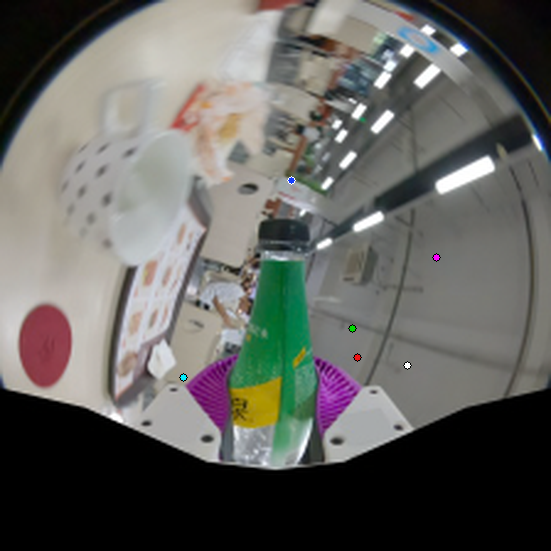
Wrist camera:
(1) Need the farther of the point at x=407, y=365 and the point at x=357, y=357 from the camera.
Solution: point at x=357, y=357
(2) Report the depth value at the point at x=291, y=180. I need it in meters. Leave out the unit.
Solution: 6.4
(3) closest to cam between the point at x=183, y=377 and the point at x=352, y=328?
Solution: point at x=183, y=377
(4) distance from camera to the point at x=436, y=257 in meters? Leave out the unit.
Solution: 2.9
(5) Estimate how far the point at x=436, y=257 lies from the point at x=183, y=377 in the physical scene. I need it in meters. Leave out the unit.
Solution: 3.9
